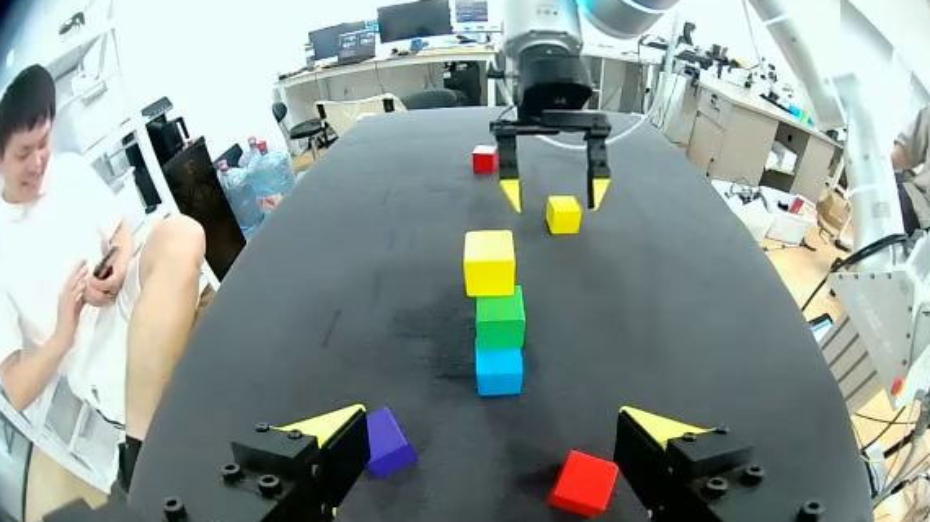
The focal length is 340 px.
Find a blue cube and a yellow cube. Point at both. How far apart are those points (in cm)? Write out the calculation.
Blue cube: pixel (498, 367), depth ≈ 21.7 cm
Yellow cube: pixel (487, 247), depth ≈ 21.3 cm
Gap across the image ≈ 7.7 cm
Depth gap = 21.7 - 21.3 = 0.4 cm
Total distance = sqrt(gap across the image^2 + depth gap^2) = sqrt(7.7^2 + 0.4^2) = 7.7 cm
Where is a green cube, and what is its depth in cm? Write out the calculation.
Location: (498, 315)
Edges: (500, 297), (500, 348)
Size in pixels = 348 - 297 = 51 px
True size ≈ 3.3 cm
Depth = focal length * true size / size in pixels = 340 * 3.3 / 51 = 22.0 cm
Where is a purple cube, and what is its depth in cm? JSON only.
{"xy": [394, 454], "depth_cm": 18.2}
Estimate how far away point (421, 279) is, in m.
0.321
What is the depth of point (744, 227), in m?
0.388
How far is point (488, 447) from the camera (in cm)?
20.9
